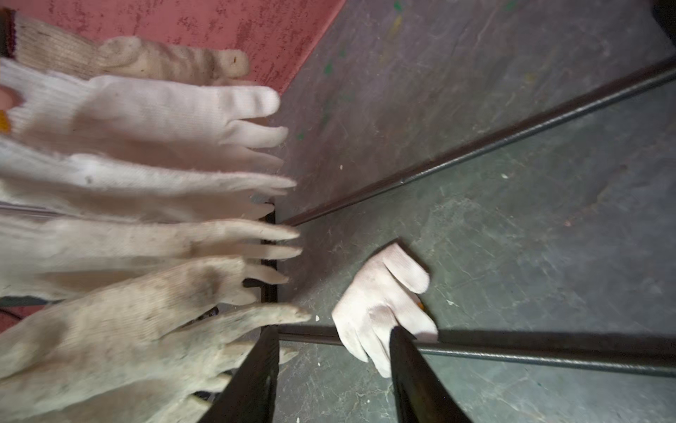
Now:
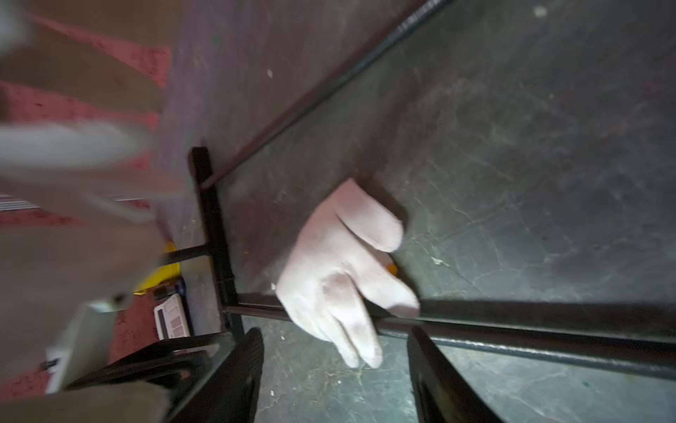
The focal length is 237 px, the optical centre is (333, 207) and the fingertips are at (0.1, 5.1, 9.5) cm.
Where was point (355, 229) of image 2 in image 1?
[397, 276]
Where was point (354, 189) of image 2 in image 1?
[398, 250]
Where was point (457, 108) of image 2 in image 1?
[464, 213]
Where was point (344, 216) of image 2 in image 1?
[390, 267]
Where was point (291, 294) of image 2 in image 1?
[344, 319]
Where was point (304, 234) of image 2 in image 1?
[360, 275]
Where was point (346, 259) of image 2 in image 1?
[389, 296]
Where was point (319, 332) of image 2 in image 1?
[361, 351]
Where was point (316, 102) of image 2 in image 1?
[375, 192]
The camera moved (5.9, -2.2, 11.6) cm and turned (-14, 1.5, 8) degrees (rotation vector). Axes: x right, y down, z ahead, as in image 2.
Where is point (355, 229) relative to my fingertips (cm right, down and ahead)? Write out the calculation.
Match in image 1: (397, 276)
Lens distortion: small
With the camera's turn undone = (397, 276) rotated by (14, -1.5, -8) degrees = (393, 208)
Parallax in x = 393 − 355 = 38 px
Pixels from centre = 393 − 333 = 60 px
Depth = (focal length × move right − pixels from centre × move ahead) ÷ parallax = (237 × 5.9 − 60 × 11.6) ÷ 38 = (1398.3 − 696) ÷ 38 = 702.3 ÷ 38 = 18.5 cm
Right of the camera = (x − centre x) × depth ÷ focal length = (355 − 333) × 18.5 ÷ 237 = 1.7 cm
Down from the camera = (y − centre y) × depth ÷ focal length = (229 − 207) × 18.5 ÷ 237 = 1.7 cm
Offset = (right, down, depth) − fingertips = (1.7, 1.7, 18.5) − (0.1, 5.1, 9.5) = (1.6, -3.4, 9.0) cm
Between the fingers? no
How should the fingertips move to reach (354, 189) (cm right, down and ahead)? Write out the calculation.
Match in image 1: (398, 250)
Lens distortion: small
With the camera's turn undone = (398, 250) rotated by (14, -1.5, -8) degrees = (392, 183)
Parallax in x = 392 − 354 = 38 px
Pixels from centre = 392 − 333 = 59 px
Depth = (focal length × move right − pixels from centre × move ahead) ÷ parallax = (237 × 5.9 − 59 × 11.6) ÷ 38 = (1398.3 − 684.4) ÷ 38 = 713.9 ÷ 38 = 18.8 cm
Right of the camera = (x − centre x) × depth ÷ focal length = (354 − 333) × 18.8 ÷ 237 = 1.7 cm
Down from the camera = (y − centre y) × depth ÷ focal length = (189 − 207) × 18.8 ÷ 237 = -1.4 cm
Offset = (right, down, depth) − fingertips = (1.7, -1.4, 18.8) − (0.1, 5.1, 9.5) = (1.6, -6.5, 9.3) cm
Between the fingers? no
